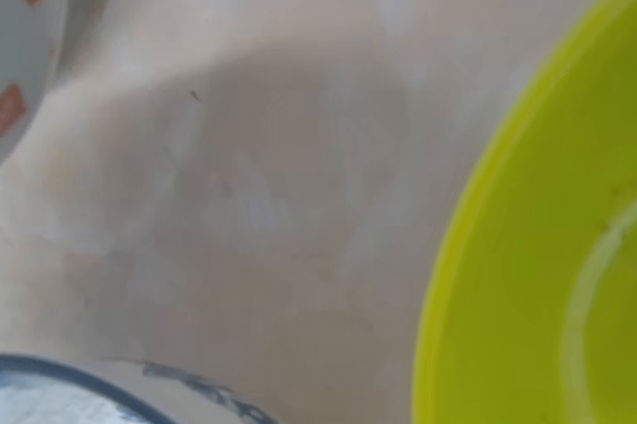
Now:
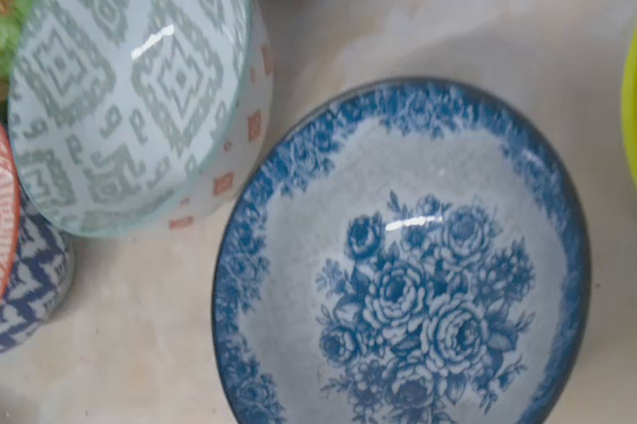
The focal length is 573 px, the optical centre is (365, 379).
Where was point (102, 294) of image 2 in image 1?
out of view
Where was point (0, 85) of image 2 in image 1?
out of view
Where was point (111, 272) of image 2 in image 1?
out of view
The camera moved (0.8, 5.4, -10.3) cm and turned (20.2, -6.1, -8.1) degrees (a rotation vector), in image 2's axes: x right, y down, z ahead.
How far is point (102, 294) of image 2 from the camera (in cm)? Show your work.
In image 1: out of view, so can't triangulate
Estimated depth ≈ 28.1 cm
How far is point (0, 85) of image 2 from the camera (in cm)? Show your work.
In image 1: out of view, so can't triangulate
Estimated depth ≈ 28.5 cm
